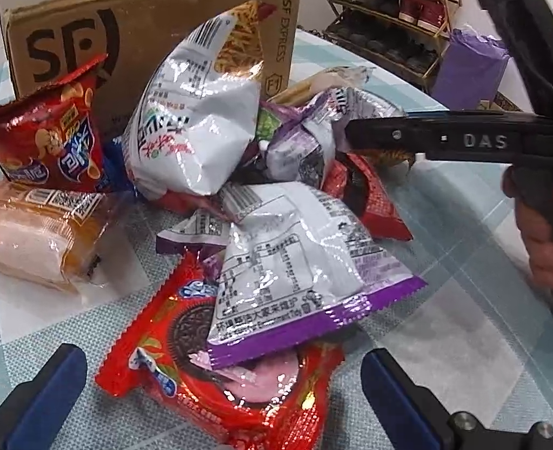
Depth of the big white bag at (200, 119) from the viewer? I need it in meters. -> Approx. 0.144 meters.
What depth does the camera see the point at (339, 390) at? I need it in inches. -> Approx. 6.0 inches.
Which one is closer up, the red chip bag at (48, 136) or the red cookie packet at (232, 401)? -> The red cookie packet.
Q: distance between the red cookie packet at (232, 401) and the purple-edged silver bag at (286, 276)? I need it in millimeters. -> Approx. 54 millimeters.
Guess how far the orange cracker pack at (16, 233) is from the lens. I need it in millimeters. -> Approx. 134 millimeters.
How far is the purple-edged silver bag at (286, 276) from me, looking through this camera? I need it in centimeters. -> Approx. 13.6 centimeters.
